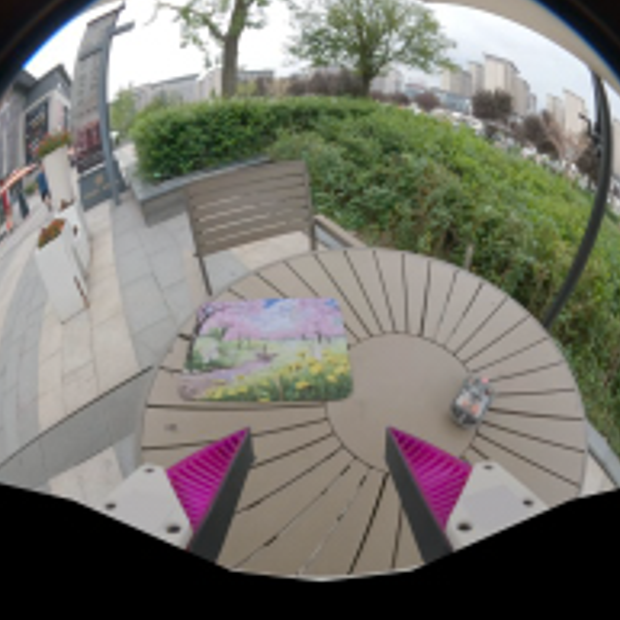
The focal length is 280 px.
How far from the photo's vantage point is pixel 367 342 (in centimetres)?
47.9

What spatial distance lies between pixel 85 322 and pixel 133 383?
0.820 metres

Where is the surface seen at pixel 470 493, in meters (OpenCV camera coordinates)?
(0.057, 0.065, 0.072)

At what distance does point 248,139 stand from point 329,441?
3651 mm

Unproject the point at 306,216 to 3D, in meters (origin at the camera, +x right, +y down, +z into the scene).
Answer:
(-0.016, -0.393, 1.142)

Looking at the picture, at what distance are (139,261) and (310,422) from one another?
7.564 ft

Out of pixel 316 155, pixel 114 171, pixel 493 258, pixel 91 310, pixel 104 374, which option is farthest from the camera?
pixel 114 171

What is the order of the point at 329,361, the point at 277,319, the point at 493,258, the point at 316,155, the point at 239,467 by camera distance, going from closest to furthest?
the point at 239,467
the point at 329,361
the point at 277,319
the point at 493,258
the point at 316,155

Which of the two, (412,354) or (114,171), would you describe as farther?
(114,171)

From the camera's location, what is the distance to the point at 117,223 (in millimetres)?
2739

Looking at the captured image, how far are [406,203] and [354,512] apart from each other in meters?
2.142

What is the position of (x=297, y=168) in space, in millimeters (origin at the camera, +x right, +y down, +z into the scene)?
(-57, -580, 1050)

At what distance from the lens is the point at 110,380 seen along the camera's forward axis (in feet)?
4.033

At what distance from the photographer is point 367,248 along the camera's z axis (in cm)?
70.5

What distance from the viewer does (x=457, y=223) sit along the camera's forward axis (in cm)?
176.4

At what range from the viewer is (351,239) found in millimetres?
993

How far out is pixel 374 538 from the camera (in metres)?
0.245

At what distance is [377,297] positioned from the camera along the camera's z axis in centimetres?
56.5

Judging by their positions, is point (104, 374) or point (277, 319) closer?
point (277, 319)

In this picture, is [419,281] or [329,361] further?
[419,281]

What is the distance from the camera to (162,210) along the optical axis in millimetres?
2558

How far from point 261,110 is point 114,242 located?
238.7 cm

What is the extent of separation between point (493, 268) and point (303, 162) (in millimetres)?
1334
